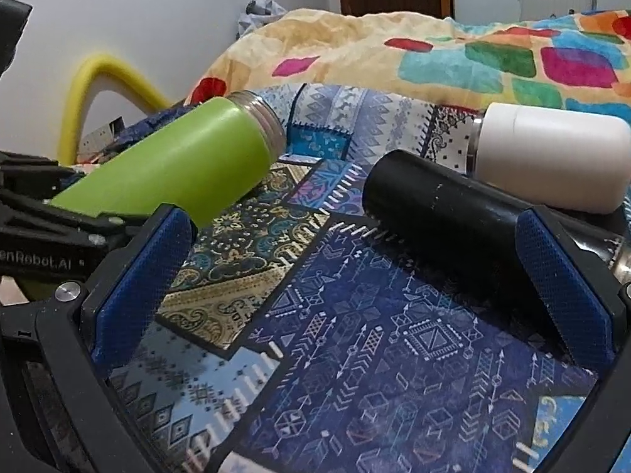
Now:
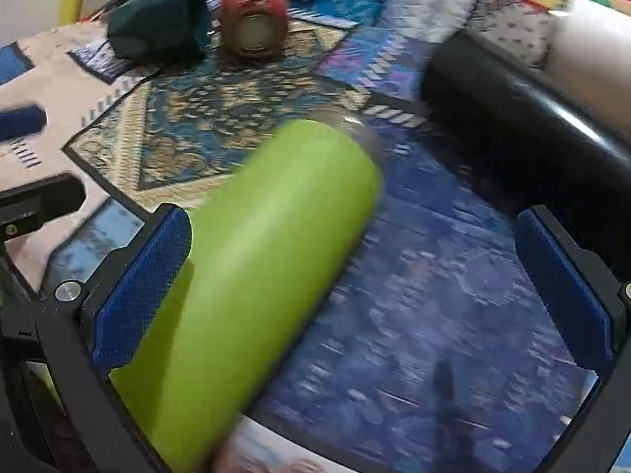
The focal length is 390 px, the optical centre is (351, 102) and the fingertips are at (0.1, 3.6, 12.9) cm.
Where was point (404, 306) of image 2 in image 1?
[363, 367]
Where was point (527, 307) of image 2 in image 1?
[470, 360]
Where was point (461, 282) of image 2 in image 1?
[411, 346]
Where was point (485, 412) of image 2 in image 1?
[440, 444]
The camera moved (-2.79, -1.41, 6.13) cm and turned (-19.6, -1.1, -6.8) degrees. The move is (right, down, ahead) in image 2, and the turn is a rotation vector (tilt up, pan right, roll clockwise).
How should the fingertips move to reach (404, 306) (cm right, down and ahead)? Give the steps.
Match in image 1: (363, 367)
Lens distortion: too large to triangulate
Depth by eye: about 16.2 cm
Right of the camera: about 2.5 cm
Down from the camera: about 9.5 cm
From the fingertips = (right, down, depth) - fingertips = (2.5, 9.5, 16.2) - (0.1, 3.6, 12.9) = (2.4, 5.9, 3.3) cm
Is that point where the fingertips would close? no
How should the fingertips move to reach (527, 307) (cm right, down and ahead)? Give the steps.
Match in image 1: (470, 360)
Lens distortion: too large to triangulate
Depth by eye: about 15.7 cm
Right of the camera: about 8.7 cm
Down from the camera: about 10.1 cm
From the fingertips = (right, down, depth) - fingertips = (8.7, 10.1, 15.7) - (0.1, 3.6, 12.9) = (8.6, 6.5, 2.8) cm
Is that point where the fingertips would close? no
